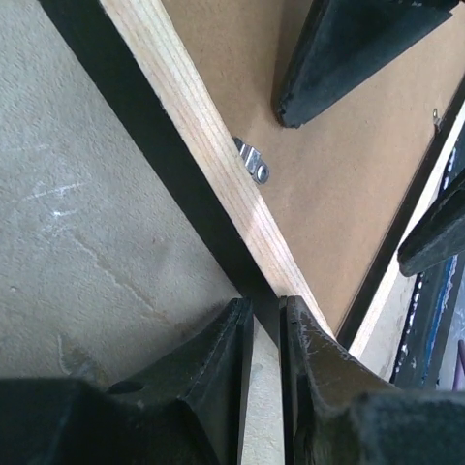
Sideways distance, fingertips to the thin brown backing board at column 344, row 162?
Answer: Right 3.3 cm.
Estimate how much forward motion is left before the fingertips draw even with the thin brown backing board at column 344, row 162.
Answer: 7.4 cm.
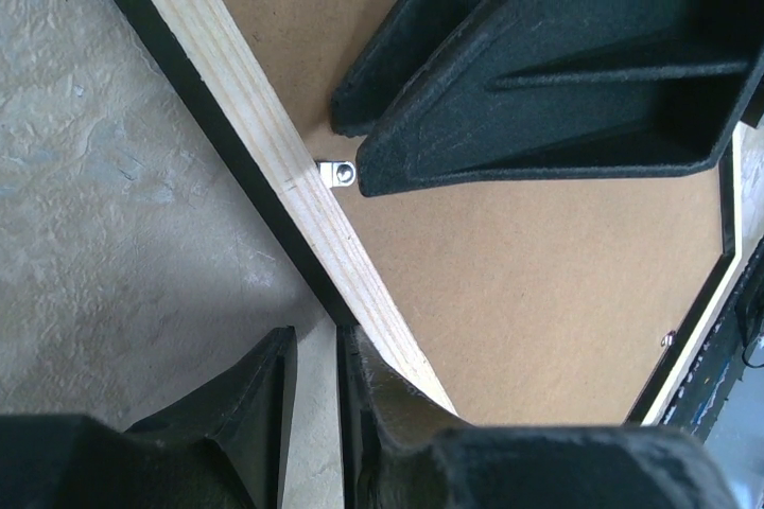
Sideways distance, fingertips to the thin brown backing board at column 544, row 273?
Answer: Right 10.8 cm.
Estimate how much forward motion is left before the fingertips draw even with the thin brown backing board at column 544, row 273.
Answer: 6.4 cm.
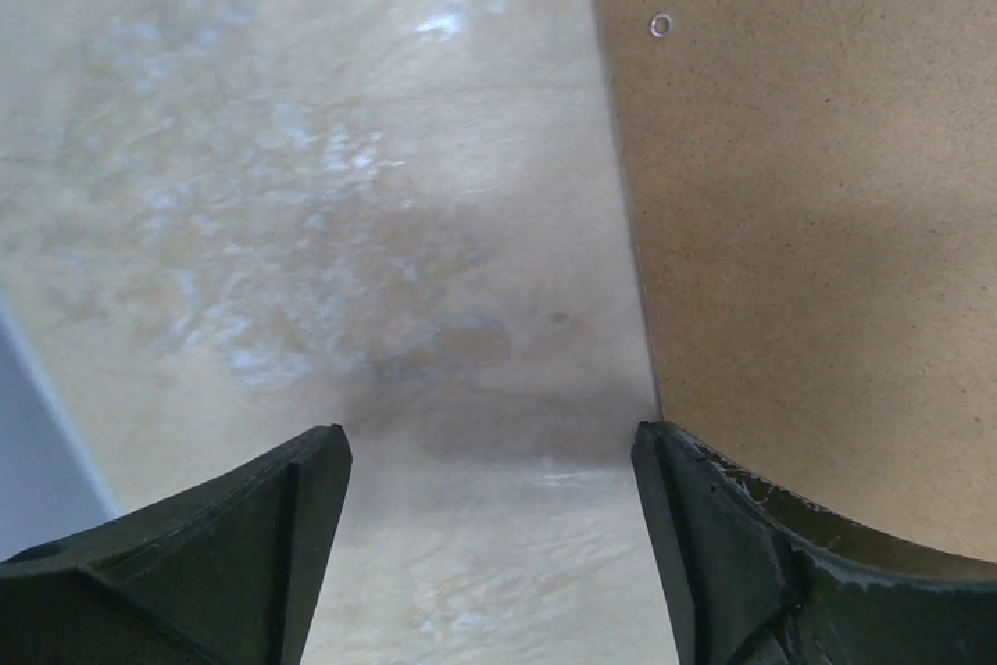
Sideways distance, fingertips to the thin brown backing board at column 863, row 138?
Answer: Right 8.1 cm.
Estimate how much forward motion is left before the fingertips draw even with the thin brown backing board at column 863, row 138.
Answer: 3.7 cm.
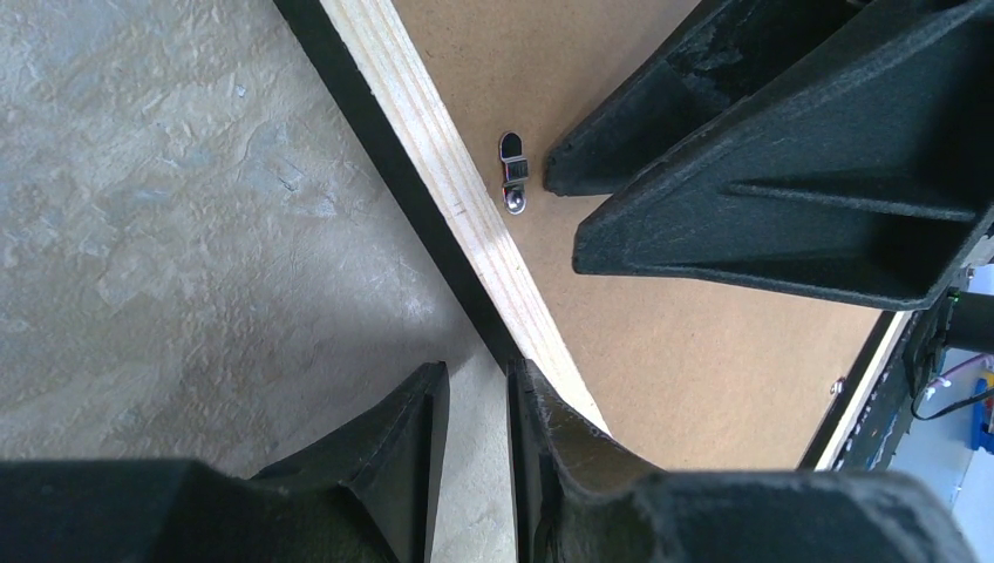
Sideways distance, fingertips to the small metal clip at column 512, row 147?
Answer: Right 1.0 cm.
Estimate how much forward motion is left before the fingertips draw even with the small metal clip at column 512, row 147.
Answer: 4.5 cm.
